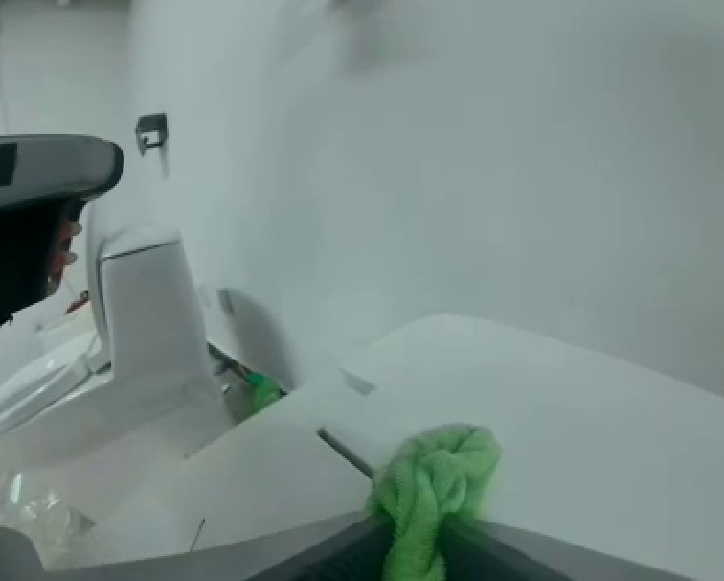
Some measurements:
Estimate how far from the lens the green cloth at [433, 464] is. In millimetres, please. approximately 94 millimetres
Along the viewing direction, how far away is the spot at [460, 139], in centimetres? approximately 35.0 centimetres
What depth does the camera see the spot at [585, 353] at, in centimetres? approximately 20.2 centimetres
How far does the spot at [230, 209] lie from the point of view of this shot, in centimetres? approximately 84.6 centimetres
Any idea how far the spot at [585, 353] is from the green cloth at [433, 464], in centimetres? approximately 19.9 centimetres
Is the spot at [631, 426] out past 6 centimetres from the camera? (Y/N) Y
